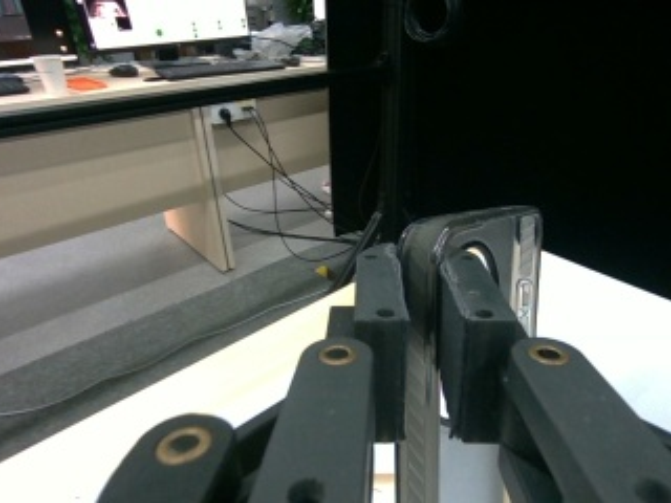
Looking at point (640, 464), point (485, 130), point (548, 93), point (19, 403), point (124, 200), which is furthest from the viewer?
point (124, 200)

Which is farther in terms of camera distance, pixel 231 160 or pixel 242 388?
pixel 231 160

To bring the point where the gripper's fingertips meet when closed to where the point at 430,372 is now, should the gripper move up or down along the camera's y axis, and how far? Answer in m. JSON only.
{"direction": "down", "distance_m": 0.018}

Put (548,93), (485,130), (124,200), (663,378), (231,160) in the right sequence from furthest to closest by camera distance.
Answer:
(231,160) > (124,200) > (485,130) > (548,93) > (663,378)

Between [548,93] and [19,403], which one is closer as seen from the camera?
[548,93]

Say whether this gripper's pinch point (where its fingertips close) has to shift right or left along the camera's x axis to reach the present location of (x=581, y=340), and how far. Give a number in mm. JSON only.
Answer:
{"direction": "right", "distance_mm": 250}

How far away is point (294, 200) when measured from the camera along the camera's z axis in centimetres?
248.9

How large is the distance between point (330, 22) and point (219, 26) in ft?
2.33

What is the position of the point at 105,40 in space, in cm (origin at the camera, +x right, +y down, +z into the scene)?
(-79.3, -73.4, 165.3)

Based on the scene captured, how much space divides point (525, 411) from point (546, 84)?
1211 millimetres

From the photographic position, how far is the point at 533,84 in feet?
3.62

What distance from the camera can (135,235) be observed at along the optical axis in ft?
7.39

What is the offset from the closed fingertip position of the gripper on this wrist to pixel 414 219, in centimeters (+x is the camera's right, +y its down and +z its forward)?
(26.7, -12.5, 151.6)

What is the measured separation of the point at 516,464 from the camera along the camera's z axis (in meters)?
0.07

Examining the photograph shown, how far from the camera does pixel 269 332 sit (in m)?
0.56

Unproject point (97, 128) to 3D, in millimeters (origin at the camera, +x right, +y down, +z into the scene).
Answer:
(-719, -373, 1448)

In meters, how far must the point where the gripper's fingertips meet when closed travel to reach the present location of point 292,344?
0.44

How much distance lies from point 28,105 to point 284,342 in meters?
0.95

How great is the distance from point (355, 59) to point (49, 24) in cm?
103.2

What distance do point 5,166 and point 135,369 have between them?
685mm

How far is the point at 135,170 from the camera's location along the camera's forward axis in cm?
156.0

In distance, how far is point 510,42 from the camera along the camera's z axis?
1.11m

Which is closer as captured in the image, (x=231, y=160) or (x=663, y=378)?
(x=663, y=378)

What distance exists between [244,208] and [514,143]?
1.56 meters

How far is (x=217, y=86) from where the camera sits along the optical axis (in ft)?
3.62

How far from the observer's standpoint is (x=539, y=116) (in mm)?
1119

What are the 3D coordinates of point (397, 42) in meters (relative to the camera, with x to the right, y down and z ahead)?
(0.188, -0.626, 1.351)
